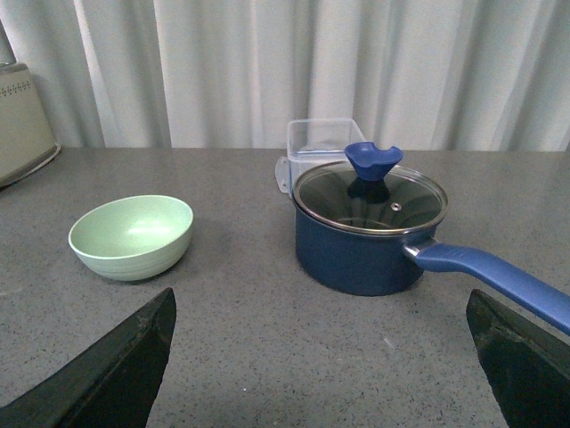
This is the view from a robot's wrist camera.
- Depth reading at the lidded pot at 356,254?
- 13.9 inches
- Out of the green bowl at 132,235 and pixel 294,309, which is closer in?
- pixel 294,309
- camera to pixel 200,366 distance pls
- 12.2 inches
